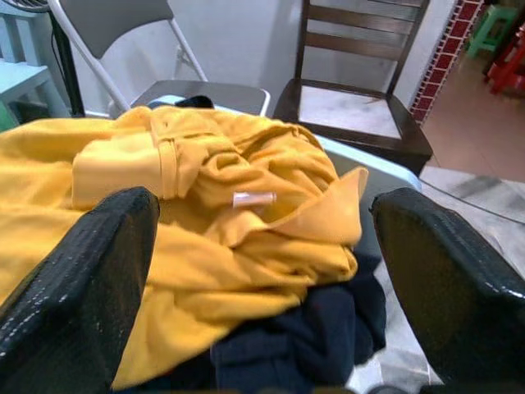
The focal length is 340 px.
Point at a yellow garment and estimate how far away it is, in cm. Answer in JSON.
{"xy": [228, 264], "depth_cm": 23.5}
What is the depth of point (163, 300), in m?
0.222
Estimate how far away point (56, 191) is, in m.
0.249
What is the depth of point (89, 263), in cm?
6.3
